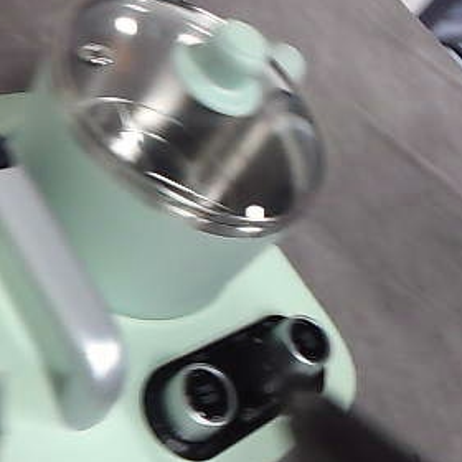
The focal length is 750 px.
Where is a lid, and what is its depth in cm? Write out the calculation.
Location: (183, 99)
Edges: (62, 41), (319, 175)
Size in the image = √((319 − 62)² + (175 − 41)²) = 290 px
Actual size ≈ 14.8 cm
Distance = focal length × actual size / size in the image = 750 × 14.8 / 290 = 38.3 cm
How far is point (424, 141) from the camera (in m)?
0.77
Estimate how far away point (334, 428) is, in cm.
9.8
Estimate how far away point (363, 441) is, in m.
0.10
